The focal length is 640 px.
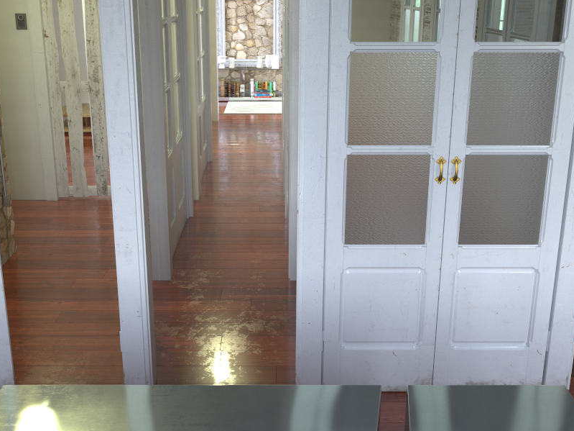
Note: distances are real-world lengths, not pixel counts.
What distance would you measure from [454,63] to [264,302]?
1936mm

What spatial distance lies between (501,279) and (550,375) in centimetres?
54

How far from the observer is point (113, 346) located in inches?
135

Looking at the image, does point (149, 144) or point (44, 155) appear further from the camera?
point (44, 155)

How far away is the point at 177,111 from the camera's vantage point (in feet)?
15.9

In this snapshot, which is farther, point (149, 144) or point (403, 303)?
point (149, 144)

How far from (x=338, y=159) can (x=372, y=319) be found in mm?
779

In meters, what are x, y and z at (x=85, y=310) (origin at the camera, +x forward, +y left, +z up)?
(3.78, 1.19, -0.56)

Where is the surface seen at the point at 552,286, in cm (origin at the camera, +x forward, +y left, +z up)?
(291, -119, -31)

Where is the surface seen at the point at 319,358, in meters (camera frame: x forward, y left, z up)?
(3.00, -0.15, -0.65)

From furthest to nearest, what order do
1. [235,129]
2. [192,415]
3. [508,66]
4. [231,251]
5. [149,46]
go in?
1. [235,129]
2. [231,251]
3. [149,46]
4. [508,66]
5. [192,415]

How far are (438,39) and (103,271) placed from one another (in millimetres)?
2757

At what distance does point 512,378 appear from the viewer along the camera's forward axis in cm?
307

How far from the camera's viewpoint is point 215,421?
1829mm

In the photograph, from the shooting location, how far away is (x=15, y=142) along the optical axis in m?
5.49

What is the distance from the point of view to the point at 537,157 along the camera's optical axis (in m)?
2.72

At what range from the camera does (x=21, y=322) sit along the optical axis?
143 inches

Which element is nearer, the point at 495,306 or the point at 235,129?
the point at 495,306

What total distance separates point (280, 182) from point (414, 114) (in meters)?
3.64

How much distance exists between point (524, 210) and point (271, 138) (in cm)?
545

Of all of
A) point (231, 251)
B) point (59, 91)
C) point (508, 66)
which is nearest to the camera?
point (508, 66)

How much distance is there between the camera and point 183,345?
11.3 feet

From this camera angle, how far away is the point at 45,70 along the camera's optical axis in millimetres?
5268
